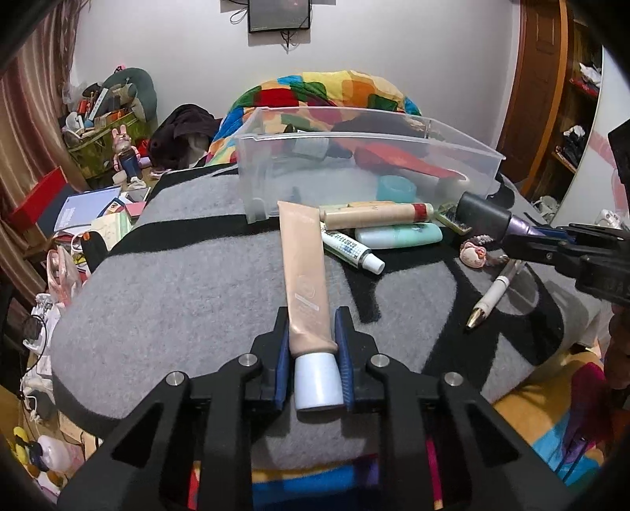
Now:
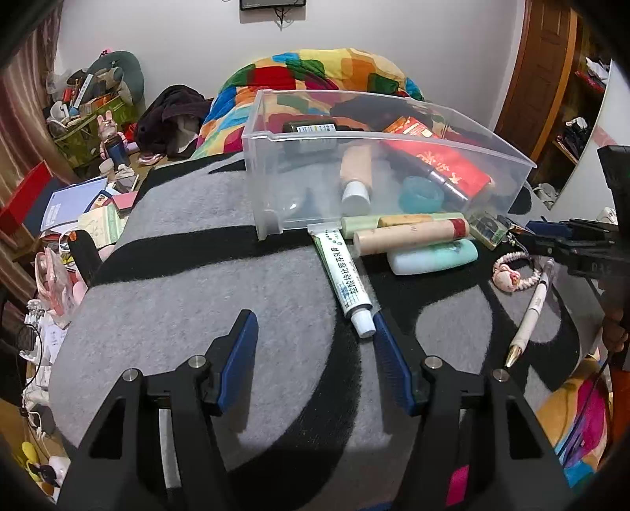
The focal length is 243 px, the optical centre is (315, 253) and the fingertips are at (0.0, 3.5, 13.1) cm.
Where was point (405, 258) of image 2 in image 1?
[368, 234]
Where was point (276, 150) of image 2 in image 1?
[264, 150]
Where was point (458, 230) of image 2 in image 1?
[419, 211]
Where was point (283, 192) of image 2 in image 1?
[270, 184]
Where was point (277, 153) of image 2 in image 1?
[265, 153]
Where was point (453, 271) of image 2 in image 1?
[417, 248]
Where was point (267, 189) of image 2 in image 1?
[257, 181]
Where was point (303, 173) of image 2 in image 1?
[290, 171]
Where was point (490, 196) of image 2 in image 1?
[464, 192]
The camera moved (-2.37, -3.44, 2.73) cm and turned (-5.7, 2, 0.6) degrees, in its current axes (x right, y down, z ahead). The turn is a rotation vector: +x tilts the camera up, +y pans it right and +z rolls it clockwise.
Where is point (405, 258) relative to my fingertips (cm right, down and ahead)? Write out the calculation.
Match in image 1: (368, 234)
Lens distortion: small
With the camera's turn undone = (368, 234) rotated by (5.7, -2, -0.6) degrees = (359, 209)
Parallax in y = 209 − 258 = -49 px
Pixels from centre = 209 − 253 = -44 px
Depth = (focal length × move down − pixels from centre × move ahead) ÷ parallax = (243 × (-3.44) − (-44) × 2.73) ÷ (-49) = (-835.92 − (-120.12)) ÷ (-49) = -715.8 ÷ (-49) = 14.6 cm
Right of the camera ≈ 5.7 cm
Down from the camera ≈ 0.3 cm
From the fingertips = (right, down, depth) − fingertips = (5.7, 0.3, 14.6) − (0.0, 3.5, 13.1) = (5.7, -3.2, 1.5) cm
Between the fingers? no
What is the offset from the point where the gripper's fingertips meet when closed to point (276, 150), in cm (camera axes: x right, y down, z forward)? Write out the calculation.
Match in image 1: (264, 150)
Lens distortion: too large to triangulate
Depth by eye ≈ 12.2 cm
Right of the camera ≈ -2.1 cm
Down from the camera ≈ -5.6 cm
From the fingertips = (right, down, depth) − fingertips = (-2.1, -5.6, 12.2) − (0.0, 3.5, 13.1) = (-2.1, -9.1, -0.9) cm
Between the fingers? no
